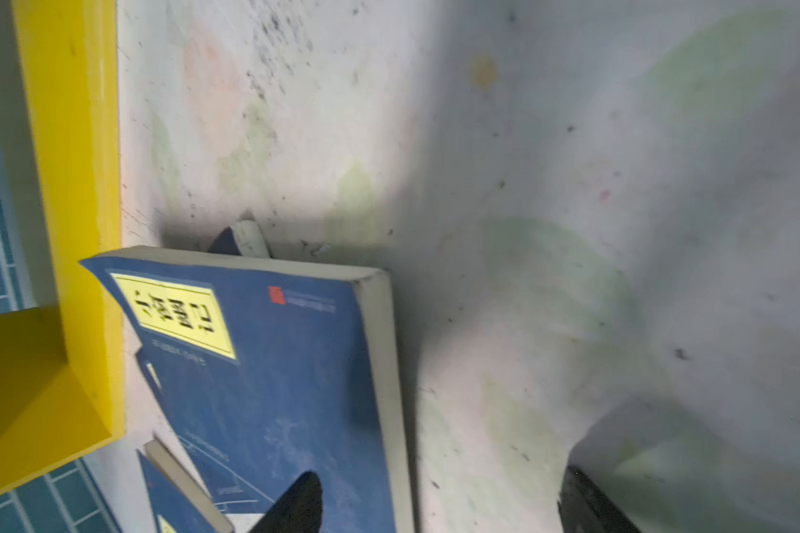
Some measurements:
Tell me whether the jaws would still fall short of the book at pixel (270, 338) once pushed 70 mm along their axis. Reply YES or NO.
NO
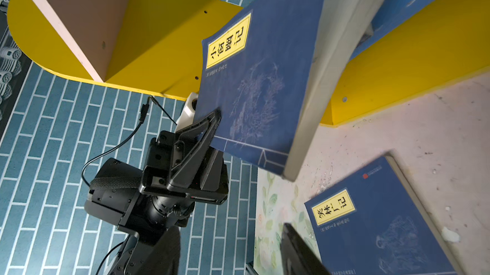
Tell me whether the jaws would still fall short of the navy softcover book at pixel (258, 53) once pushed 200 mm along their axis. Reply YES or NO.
NO
